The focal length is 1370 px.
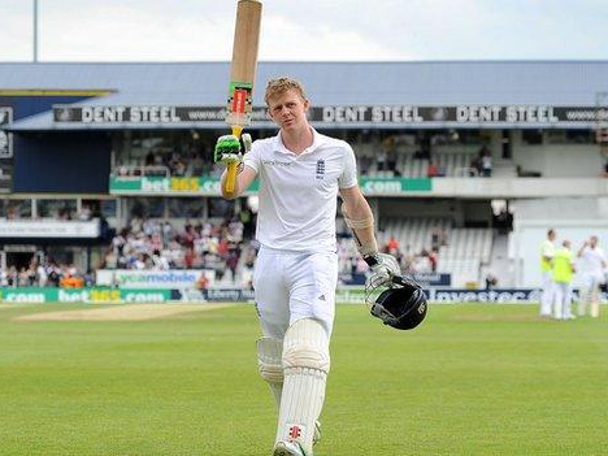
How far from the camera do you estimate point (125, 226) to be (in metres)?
58.9

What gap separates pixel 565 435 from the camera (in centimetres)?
948

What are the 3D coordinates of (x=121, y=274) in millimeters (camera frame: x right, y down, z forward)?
(-6834, 1752, 51327)

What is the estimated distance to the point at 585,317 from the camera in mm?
30013

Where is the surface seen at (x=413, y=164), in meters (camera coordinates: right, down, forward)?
(4.60, -2.67, 57.84)

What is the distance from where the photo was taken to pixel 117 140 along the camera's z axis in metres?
60.3

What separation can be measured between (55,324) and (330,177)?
20.3m

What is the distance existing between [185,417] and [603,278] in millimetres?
20955

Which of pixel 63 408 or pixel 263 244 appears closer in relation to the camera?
pixel 263 244

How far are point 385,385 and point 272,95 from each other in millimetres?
6088

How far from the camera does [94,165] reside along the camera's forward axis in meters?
60.3

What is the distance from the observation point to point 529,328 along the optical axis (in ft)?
82.6

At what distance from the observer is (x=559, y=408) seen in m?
11.2

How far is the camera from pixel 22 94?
201 ft

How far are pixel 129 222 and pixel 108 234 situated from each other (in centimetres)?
128

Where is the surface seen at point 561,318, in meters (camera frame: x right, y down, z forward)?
(5.34, 1.88, 28.66)

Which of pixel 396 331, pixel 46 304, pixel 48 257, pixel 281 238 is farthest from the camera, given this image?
pixel 48 257

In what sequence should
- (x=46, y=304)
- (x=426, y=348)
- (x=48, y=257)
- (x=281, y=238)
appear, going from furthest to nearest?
(x=48, y=257)
(x=46, y=304)
(x=426, y=348)
(x=281, y=238)

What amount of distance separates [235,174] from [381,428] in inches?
118

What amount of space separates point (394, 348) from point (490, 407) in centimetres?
786

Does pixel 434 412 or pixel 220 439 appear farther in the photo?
pixel 434 412

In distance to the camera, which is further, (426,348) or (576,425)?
(426,348)

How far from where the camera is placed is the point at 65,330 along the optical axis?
2486cm
